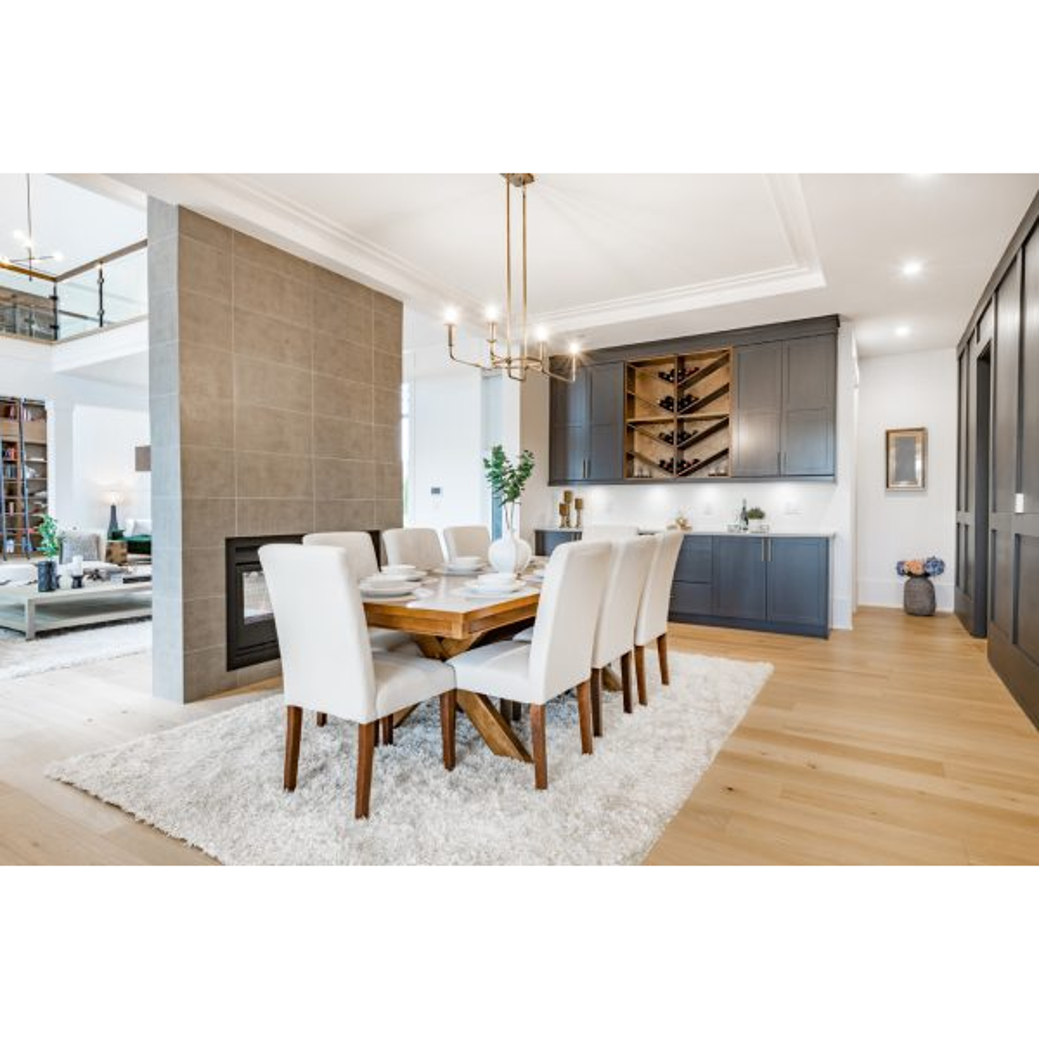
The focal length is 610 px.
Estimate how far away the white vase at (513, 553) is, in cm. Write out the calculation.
Edge pixels: (487, 553), (533, 553)
Actual size ≈ 21.6 cm
Size in the image = 533 - 487 = 46 px
Depth = focal length · actual size / size in the image = 610 · 21.6 / 46 = 286.4 cm
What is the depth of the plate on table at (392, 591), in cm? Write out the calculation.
Edge pixels: (359, 588), (415, 591)
Actual size ≈ 22.7 cm
Size in the image = √((415 - 359)² + (591 - 588)²) = 56 px
Depth = focal length · actual size / size in the image = 610 · 22.7 / 56 = 247.3 cm
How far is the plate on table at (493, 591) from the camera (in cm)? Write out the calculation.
Edge pixels: (460, 592), (526, 589)
Actual size ≈ 26.4 cm
Size in the image = √((526 - 460)² + (592 - 589)²) = 66 px
Depth = focal length · actual size / size in the image = 610 · 26.4 / 66 = 244.0 cm
